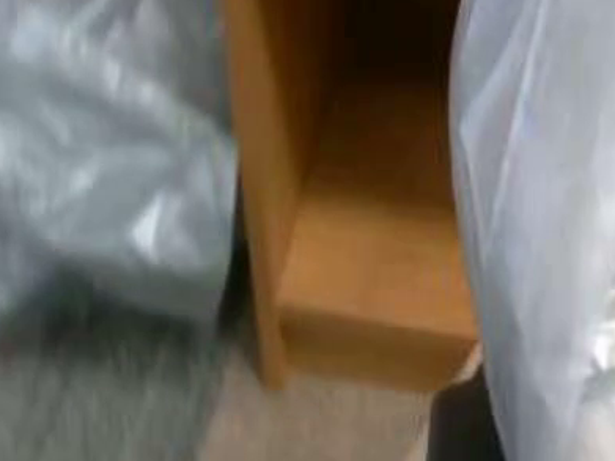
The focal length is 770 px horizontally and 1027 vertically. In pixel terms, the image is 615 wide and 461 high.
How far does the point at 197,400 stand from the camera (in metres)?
0.54

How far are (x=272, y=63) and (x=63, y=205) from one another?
12.6cm

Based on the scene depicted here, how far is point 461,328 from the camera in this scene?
486mm

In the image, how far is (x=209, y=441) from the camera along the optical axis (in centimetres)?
52.6

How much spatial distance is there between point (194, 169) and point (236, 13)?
82 mm

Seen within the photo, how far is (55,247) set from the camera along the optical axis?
17.75 inches

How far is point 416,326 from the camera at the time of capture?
19.23 inches

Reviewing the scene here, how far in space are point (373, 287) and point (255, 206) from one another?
92mm

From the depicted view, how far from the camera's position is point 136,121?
0.46 meters

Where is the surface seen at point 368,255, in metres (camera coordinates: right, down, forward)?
(0.043, 0.013, 0.523)

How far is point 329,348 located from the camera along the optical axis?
52.2 centimetres

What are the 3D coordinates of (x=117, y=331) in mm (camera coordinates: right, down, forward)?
(-130, 55, 580)

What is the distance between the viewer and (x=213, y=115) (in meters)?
0.48

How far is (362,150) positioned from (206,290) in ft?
0.57

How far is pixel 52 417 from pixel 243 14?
26.4 cm

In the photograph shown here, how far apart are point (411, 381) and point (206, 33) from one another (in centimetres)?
20.9

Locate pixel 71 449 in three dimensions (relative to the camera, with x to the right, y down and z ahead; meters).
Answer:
(-0.149, 0.108, 0.532)

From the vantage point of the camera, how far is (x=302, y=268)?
1.696 feet
